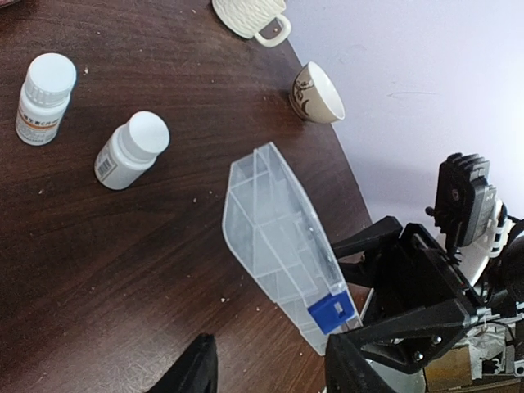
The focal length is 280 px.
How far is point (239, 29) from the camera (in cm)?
38.0
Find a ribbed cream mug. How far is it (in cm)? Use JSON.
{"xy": [246, 16], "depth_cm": 36.1}
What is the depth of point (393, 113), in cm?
57.7
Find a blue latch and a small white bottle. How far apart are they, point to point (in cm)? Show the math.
Blue latch: at (332, 310), depth ≈ 11.5 cm
Small white bottle: at (133, 146), depth ≈ 14.2 cm
Offset across the image ≈ 13.2 cm
Depth offset = 14.2 − 11.5 = 2.7 cm
Total distance = √(offset across the image² + depth offset²) = √(13.2² + 2.7²) = 13.5 cm
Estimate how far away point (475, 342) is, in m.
0.59
